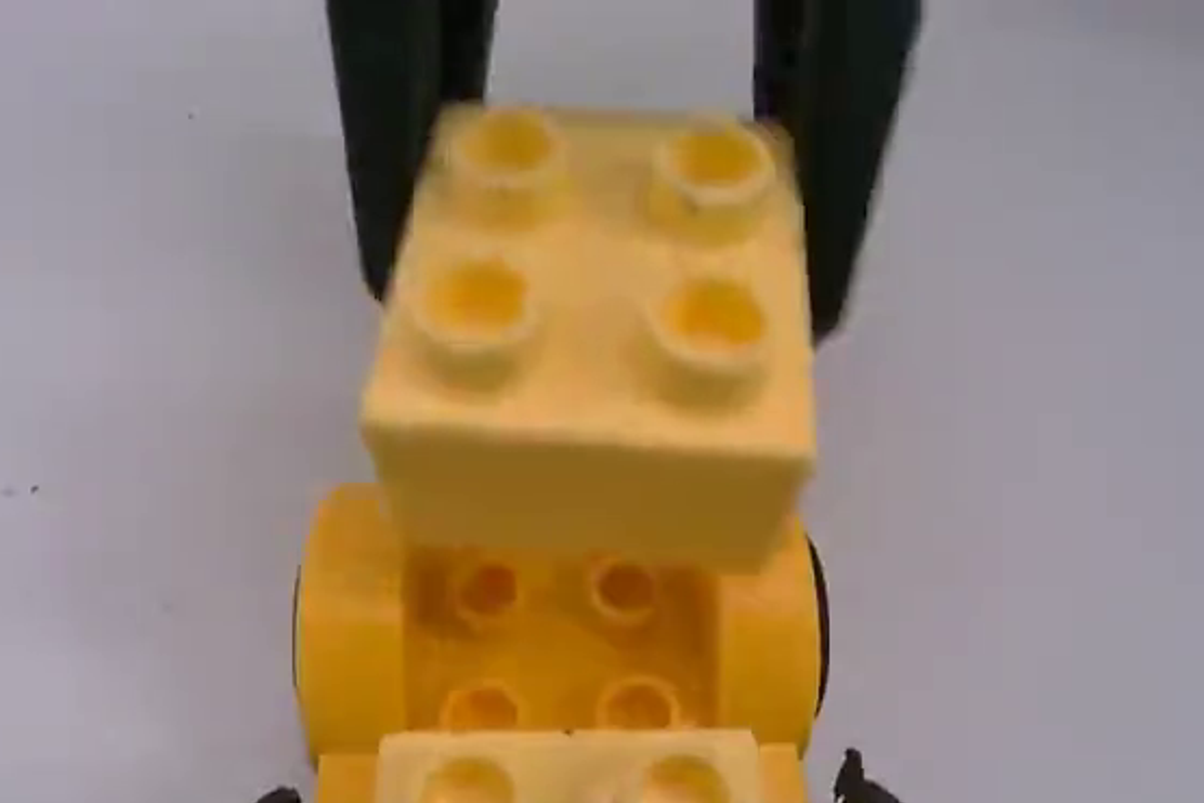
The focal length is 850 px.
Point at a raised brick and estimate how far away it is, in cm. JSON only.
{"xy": [592, 479], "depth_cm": 6.4}
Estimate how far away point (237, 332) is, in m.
0.161
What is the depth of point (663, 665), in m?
0.088
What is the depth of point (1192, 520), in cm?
14.3
